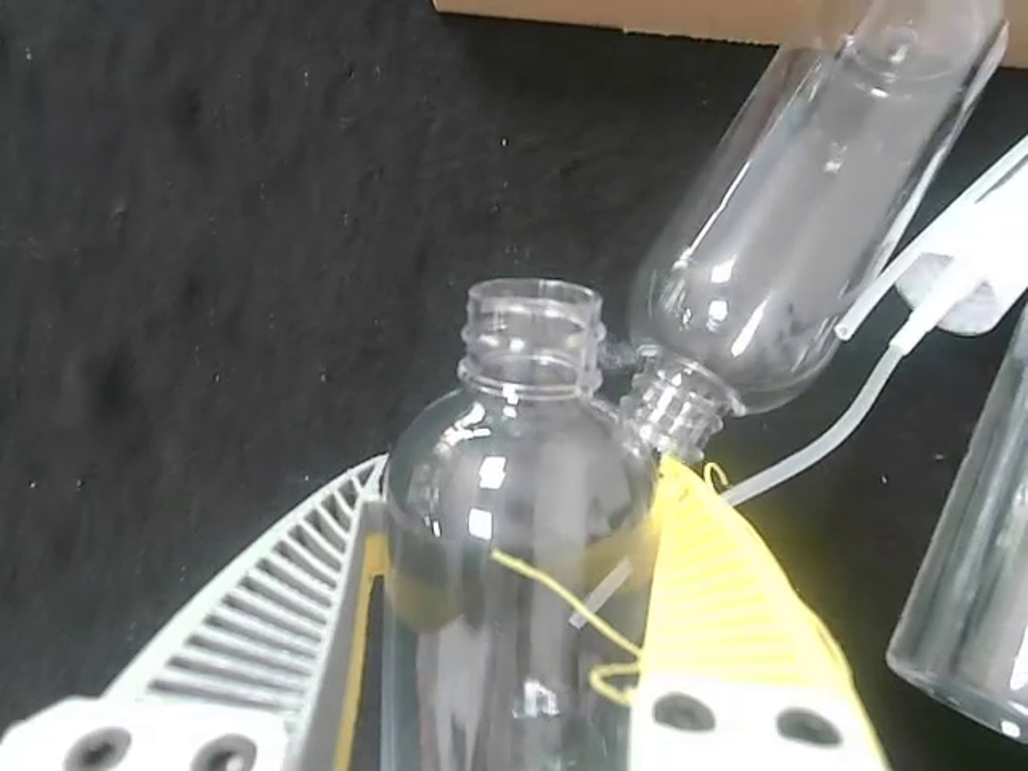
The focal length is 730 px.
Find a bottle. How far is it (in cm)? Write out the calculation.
Position in the image: (522, 466)
Endpoints: (387, 524), (650, 528)
Span in pixels = √((650 - 387)² + (528 - 524)²) = 263 px
Real span ≈ 4.0 cm
Depth = focal length × real span / span in pixels = 730 × 4.0 / 263 = 11.1 cm
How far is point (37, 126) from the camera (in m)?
0.200
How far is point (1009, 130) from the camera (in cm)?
17.4
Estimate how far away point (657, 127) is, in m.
0.180
